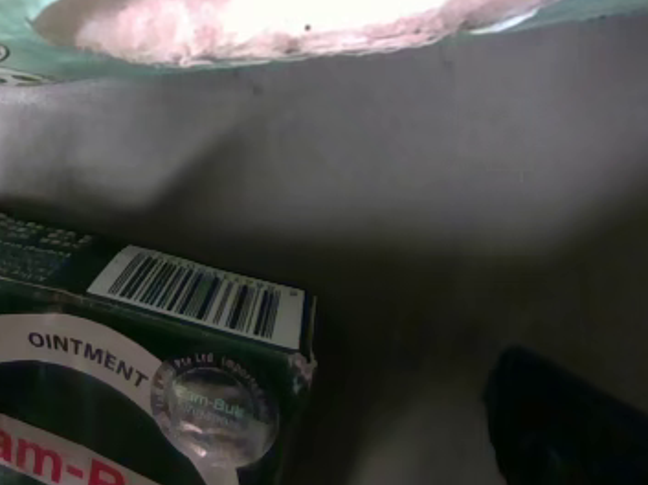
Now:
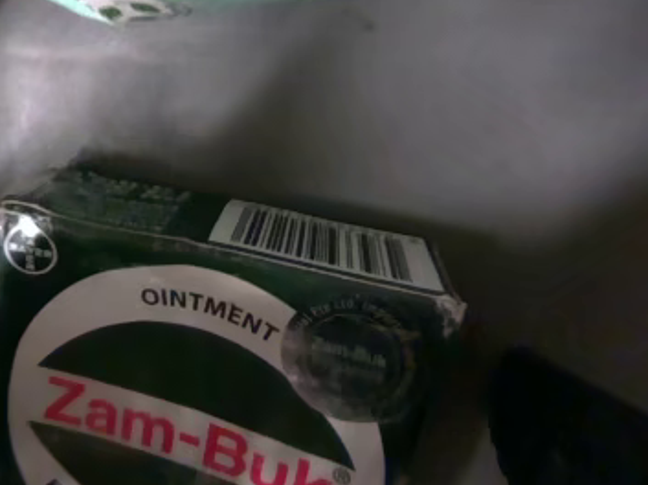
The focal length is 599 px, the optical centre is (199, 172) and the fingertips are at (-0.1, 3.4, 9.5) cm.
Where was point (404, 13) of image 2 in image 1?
[290, 81]
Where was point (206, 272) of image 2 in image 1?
[83, 321]
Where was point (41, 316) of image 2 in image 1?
out of view
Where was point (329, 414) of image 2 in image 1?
[193, 457]
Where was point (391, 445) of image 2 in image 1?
out of view
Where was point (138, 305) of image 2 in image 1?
[26, 346]
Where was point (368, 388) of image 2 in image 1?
[226, 436]
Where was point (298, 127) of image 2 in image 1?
[193, 179]
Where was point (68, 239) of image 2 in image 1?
out of view
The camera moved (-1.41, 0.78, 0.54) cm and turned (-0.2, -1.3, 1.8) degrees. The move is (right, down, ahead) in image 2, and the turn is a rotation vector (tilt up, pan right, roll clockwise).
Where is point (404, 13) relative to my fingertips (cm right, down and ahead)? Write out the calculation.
In image 1: (290, 81)
Lens distortion: small
Corrected for the turn = (290, 81) rotated by (0.2, 1.3, -1.8) degrees = (301, 75)
Parallax in x = 301 - 404 = -103 px
Pixels from centre = 301 - 199 = 102 px
Depth = (focal length * move right - pixels from centre * move ahead) / parallax = (599 * (-1.41) - 102 * 0.54) / (-103) = (-844.59 - 55.08) / (-103) = -899.67 / (-103) = 8.7 cm
Right of the camera = (x - centre x) * depth / focal length = (404 - 199) * 8.7 / 599 = 3.0 cm
Down from the camera = (y - centre y) * depth / focal length = (13 - 172) * 8.7 / 599 = -2.3 cm
Offset = (right, down, depth) - fingertips = (3.0, -2.3, 8.7) - (-0.1, 3.4, 9.5) = (3.1, -5.7, -0.8) cm
Between the fingers? no
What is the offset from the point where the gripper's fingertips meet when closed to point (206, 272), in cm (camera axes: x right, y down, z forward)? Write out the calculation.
In image 1: (83, 321)
Lens distortion: small
Corrected for the turn = (83, 321) rotated by (0.2, 1.3, -1.8) degrees = (102, 322)
Parallax in x = 102 - 206 = -104 px
Pixels from centre = 102 - 199 = -97 px
Depth = (focal length * move right - pixels from centre * move ahead) / parallax = (599 * (-1.41) - (-97) * 0.54) / (-104) = (-844.59 - (-52.38)) / (-104) = -792.21 / (-104) = 7.6 cm
Right of the camera = (x - centre x) * depth / focal length = (206 - 199) * 7.6 / 599 = 0.1 cm
Down from the camera = (y - centre y) * depth / focal length = (272 - 172) * 7.6 / 599 = 1.3 cm
Offset = (right, down, depth) - fingertips = (0.1, 1.3, 7.6) - (-0.1, 3.4, 9.5) = (0.2, -2.1, -1.9) cm
Between the fingers? no
